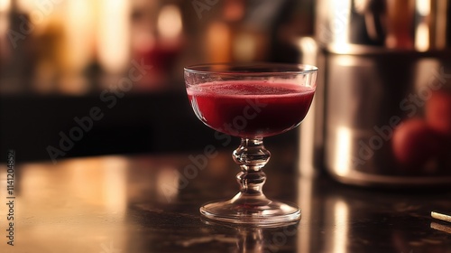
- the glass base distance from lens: 88.3cm
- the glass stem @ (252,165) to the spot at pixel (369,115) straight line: 13.1cm
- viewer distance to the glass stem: 89.4cm
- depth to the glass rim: 95.8cm
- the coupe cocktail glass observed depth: 87.6cm
